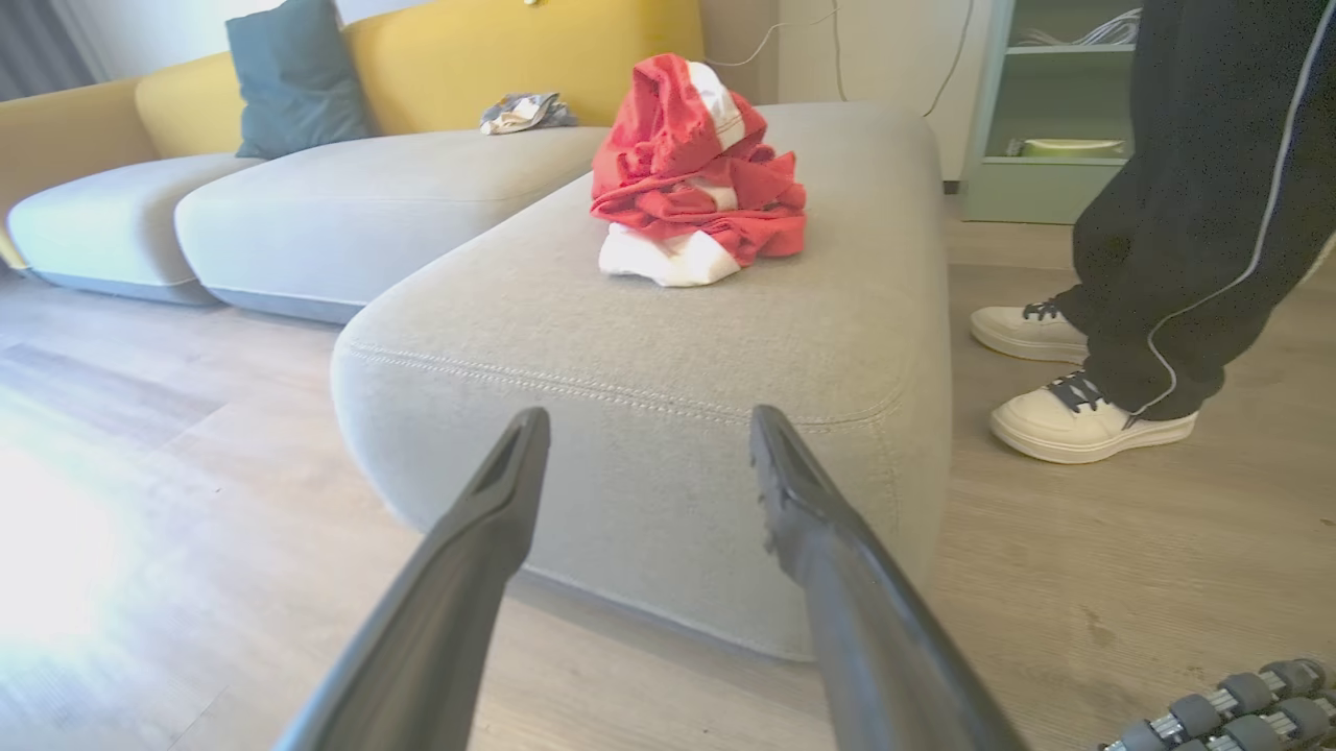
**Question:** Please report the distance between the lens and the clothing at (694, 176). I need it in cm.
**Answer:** 42.0 centimetres

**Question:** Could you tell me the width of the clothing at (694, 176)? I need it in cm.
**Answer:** 18.4 centimetres

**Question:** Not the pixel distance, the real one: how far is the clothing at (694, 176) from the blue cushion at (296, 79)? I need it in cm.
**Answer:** 152.5 centimetres

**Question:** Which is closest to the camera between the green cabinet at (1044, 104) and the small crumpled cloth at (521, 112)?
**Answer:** the small crumpled cloth

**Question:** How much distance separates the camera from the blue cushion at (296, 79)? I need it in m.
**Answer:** 1.362 metres

